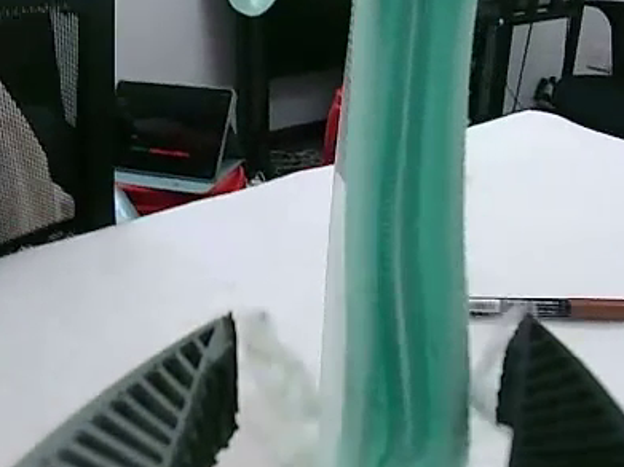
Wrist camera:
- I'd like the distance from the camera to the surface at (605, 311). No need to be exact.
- 48 centimeters
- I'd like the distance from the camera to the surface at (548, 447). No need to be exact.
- 10 centimeters
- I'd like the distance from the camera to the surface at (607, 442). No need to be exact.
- 10 centimeters
